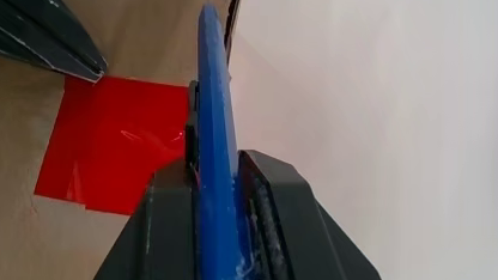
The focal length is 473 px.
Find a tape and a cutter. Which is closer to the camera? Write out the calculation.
Tape: at (114, 142), depth ≈ 15.5 cm
Cutter: at (215, 113), depth ≈ 9.0 cm
Compare the depths: 9.0 < 15.5
Closer: cutter
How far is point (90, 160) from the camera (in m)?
0.155
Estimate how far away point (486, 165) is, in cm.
20.0
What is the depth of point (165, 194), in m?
0.073
